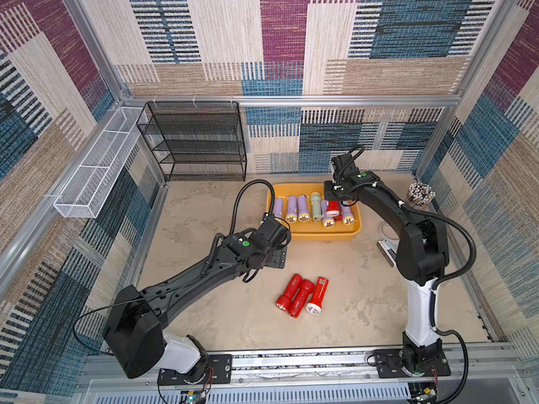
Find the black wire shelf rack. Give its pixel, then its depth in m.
(192, 140), 1.116 m
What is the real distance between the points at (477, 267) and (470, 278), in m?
0.064
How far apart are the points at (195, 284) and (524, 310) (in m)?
0.877
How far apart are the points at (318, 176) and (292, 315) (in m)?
0.644
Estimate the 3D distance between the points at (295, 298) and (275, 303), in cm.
6.4
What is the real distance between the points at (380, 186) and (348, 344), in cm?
48.0
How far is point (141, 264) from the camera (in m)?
0.991
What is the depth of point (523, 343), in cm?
74.5
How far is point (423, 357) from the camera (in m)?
0.648
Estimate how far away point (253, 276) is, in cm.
70.0
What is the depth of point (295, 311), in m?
0.824
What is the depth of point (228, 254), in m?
0.544
